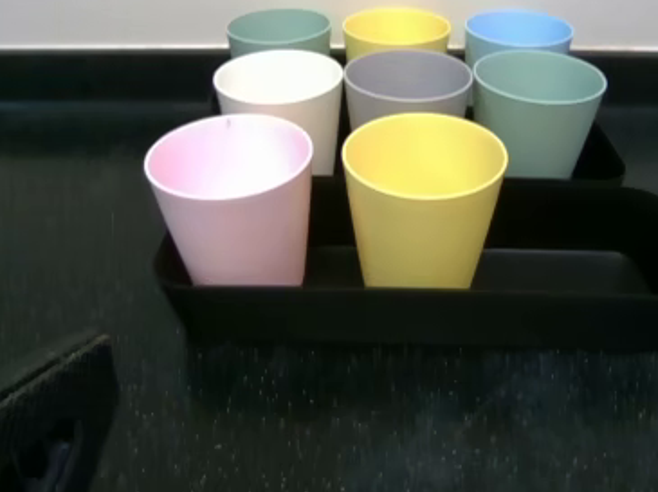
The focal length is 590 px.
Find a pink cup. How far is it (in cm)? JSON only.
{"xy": [231, 200], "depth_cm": 24.7}
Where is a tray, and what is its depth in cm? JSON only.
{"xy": [420, 318], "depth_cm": 26.9}
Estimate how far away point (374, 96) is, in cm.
33.0
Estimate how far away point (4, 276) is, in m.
0.34
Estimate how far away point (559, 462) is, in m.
0.24
